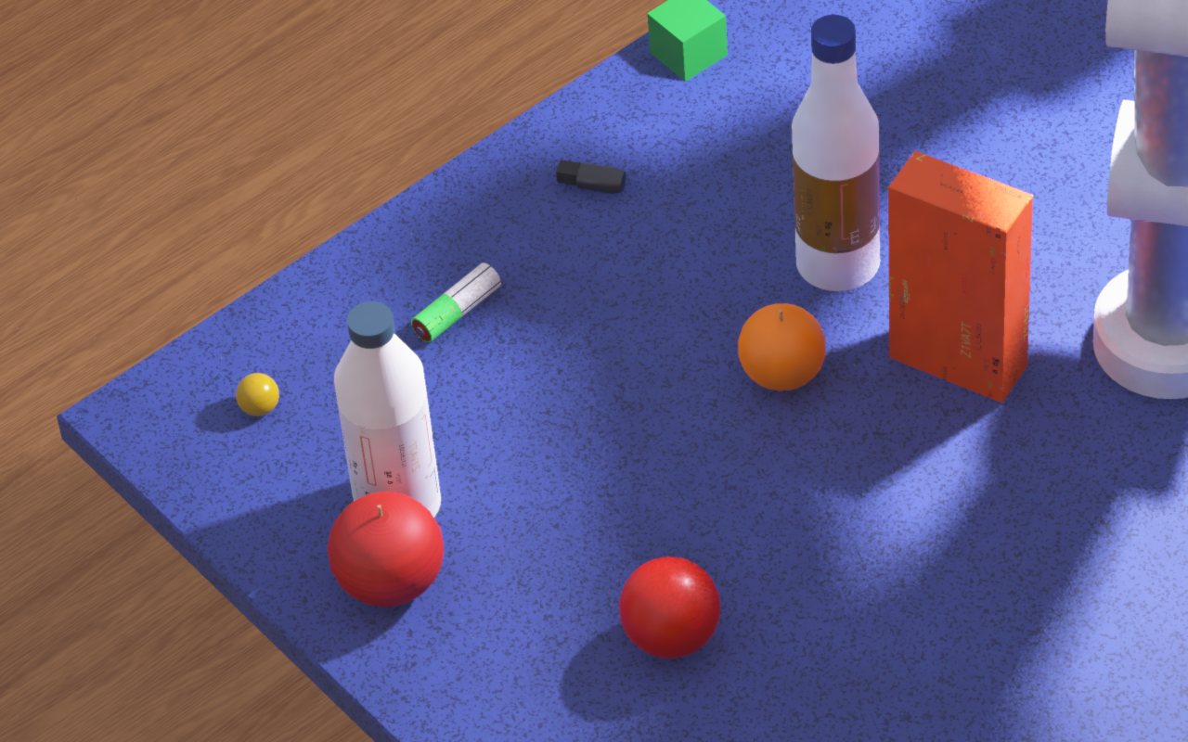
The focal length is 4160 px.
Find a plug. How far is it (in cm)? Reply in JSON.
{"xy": [591, 176], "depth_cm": 302.2}
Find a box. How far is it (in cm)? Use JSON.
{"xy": [959, 275], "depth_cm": 280.6}
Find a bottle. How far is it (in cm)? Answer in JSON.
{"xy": [385, 411], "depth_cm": 273.7}
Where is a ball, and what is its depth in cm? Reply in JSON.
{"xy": [257, 394], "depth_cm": 289.0}
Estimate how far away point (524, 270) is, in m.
2.987
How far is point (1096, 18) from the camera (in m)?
3.118
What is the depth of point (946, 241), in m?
2.787
